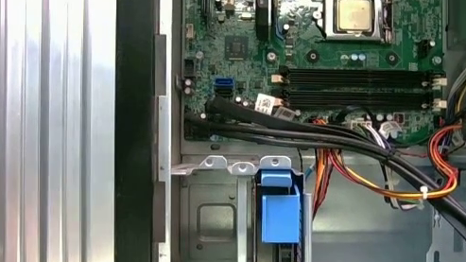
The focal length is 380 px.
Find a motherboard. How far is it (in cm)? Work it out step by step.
Pixel: (313, 15)
Edge pixels: (183, 30), (441, 30)
Size in the image = 441 - 183 = 258 px
Physical size: about 24.3 cm
Distance from the camera = focal length * physical size / size in the image = 380 * 24.3 / 258 = 35.8 cm
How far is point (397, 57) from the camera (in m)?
0.350
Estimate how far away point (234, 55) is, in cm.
34.3
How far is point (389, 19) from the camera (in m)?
0.348
